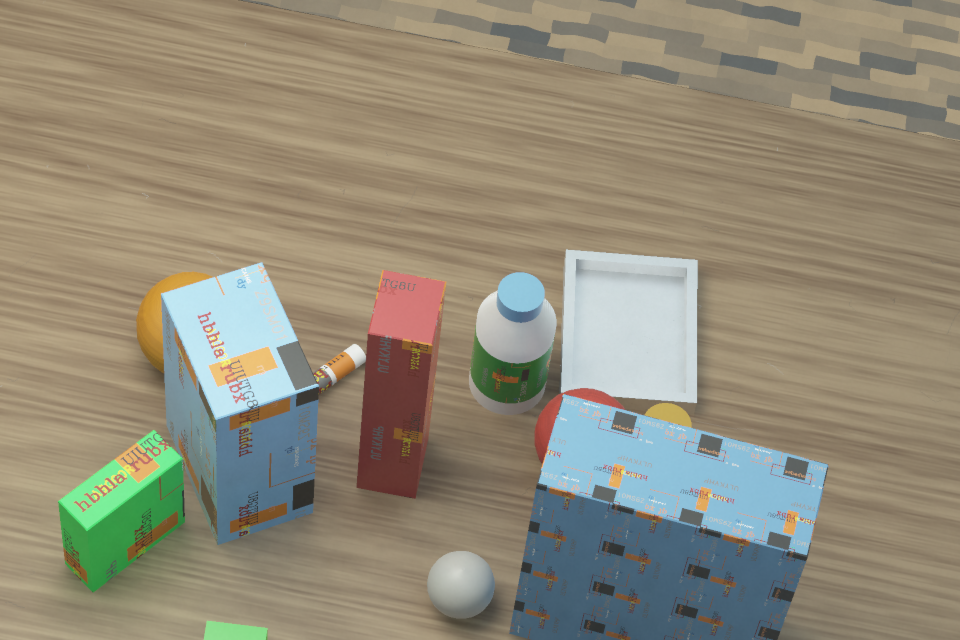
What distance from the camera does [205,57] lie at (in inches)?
78.82

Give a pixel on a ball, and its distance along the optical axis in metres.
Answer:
(461, 584), 1.745 metres

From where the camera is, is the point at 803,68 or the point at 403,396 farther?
the point at 803,68

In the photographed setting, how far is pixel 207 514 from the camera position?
179.1 centimetres

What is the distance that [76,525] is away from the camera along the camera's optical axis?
67.22 inches

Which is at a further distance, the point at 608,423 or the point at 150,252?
the point at 150,252

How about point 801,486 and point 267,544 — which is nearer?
point 801,486

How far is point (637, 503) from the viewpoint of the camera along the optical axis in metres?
1.607

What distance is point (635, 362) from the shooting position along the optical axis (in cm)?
188.6

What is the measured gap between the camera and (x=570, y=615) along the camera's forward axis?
173.1 centimetres

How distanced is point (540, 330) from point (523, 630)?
192mm

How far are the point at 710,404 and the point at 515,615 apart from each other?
223 millimetres

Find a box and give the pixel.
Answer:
(399, 382)

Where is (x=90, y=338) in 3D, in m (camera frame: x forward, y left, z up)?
(1.869, 0.260, -0.012)

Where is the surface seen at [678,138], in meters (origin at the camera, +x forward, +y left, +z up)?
(1.994, -0.141, 0.129)

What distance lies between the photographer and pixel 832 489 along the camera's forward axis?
6.062 ft

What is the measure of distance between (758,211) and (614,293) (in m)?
0.129

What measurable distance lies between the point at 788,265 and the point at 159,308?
0.442 m

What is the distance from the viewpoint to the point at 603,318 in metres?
1.903
